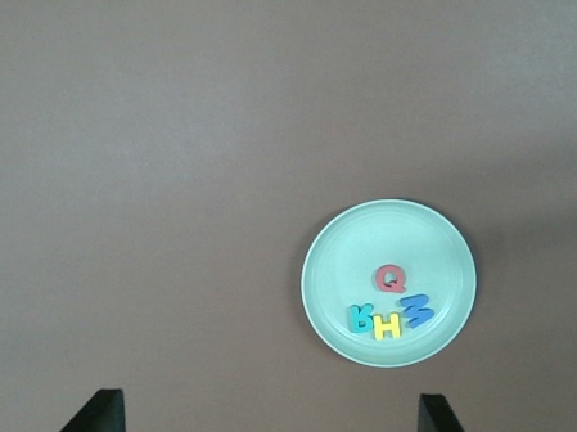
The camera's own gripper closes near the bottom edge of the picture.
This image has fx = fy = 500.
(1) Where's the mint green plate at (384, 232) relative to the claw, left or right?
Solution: Right.
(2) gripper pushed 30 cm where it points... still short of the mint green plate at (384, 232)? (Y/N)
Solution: Y
